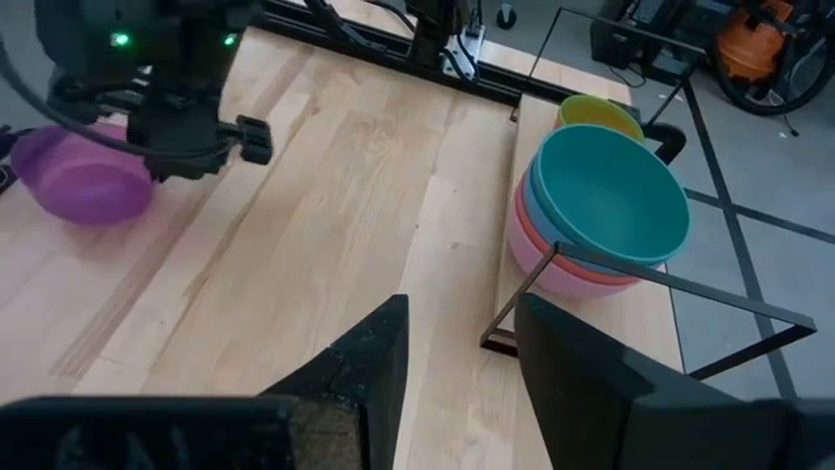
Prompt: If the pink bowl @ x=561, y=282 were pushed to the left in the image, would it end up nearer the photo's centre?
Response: yes

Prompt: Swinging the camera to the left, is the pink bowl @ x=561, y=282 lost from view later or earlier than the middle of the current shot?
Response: earlier

